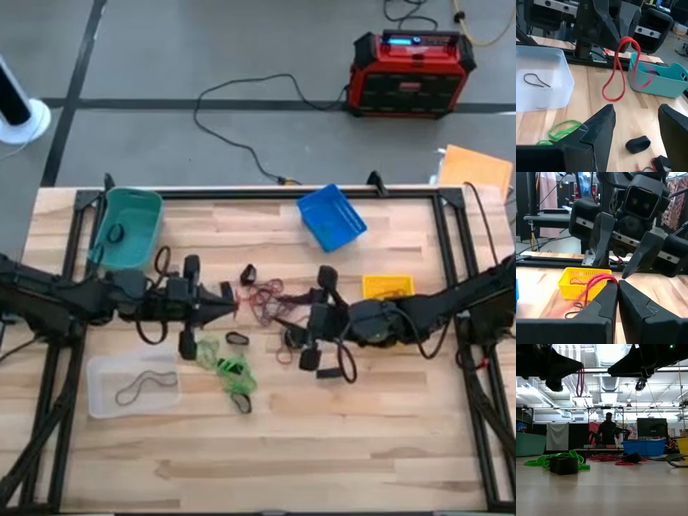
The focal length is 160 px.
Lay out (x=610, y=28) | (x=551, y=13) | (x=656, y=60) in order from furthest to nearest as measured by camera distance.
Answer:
(x=656, y=60)
(x=551, y=13)
(x=610, y=28)

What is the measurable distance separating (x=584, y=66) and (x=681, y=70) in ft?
1.14

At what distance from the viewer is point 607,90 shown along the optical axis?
18.62 inches

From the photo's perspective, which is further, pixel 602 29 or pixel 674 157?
pixel 602 29

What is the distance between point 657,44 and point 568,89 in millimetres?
210

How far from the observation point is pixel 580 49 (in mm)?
544

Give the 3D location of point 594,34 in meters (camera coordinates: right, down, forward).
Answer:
(-0.008, -0.059, 0.185)

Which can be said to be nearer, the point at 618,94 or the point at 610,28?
the point at 610,28

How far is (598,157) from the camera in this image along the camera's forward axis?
0.211 ft

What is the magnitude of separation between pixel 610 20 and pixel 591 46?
39.7 centimetres

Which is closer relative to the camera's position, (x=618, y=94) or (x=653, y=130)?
(x=653, y=130)

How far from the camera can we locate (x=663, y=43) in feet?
12.01

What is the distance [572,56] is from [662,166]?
437mm

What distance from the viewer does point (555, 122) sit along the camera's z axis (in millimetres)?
346

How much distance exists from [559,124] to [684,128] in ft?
1.01

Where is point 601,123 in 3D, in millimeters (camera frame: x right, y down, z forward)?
(0, 18, 76)

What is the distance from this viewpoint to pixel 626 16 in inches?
7.22

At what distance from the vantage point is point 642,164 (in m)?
0.30

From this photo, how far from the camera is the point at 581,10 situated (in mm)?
182

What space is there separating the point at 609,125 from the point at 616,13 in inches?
6.50

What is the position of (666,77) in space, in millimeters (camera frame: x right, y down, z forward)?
(249, -34, 586)

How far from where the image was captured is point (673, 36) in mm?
4633

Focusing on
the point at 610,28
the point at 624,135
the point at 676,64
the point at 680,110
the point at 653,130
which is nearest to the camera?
the point at 610,28
